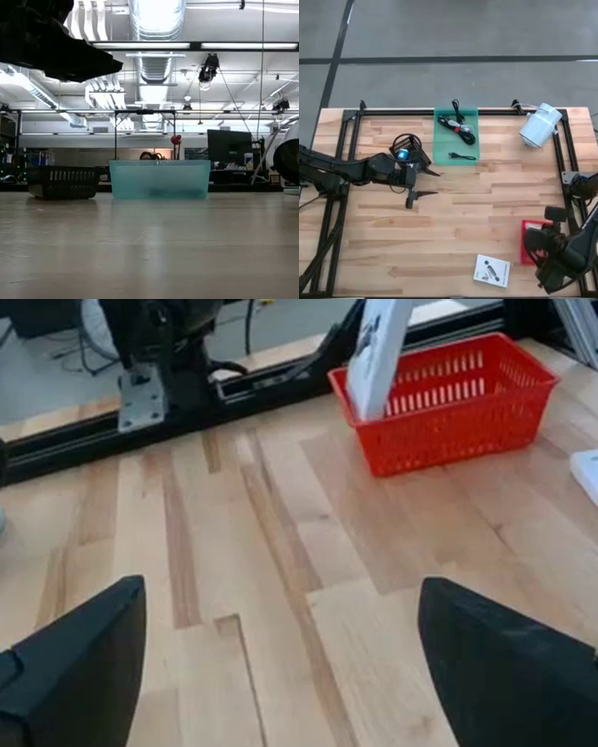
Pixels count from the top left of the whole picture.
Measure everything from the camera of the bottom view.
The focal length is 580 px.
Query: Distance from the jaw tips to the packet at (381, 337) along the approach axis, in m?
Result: 0.353 m
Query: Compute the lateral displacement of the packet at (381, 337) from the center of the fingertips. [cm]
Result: Right: 10.0 cm
